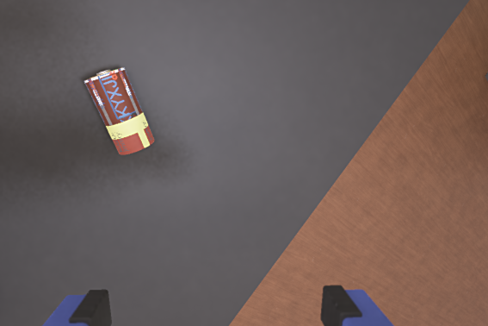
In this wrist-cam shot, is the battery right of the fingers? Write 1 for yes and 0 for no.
0
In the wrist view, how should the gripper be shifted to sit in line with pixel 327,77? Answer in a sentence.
It needs 0.096 metres right and 0.093 metres up.
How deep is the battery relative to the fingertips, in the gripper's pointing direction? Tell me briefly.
Approximately 0.102 metres.
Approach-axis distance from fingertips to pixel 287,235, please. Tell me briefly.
Approximately 0.189 metres.
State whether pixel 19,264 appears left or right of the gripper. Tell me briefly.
Going by the photo, left.
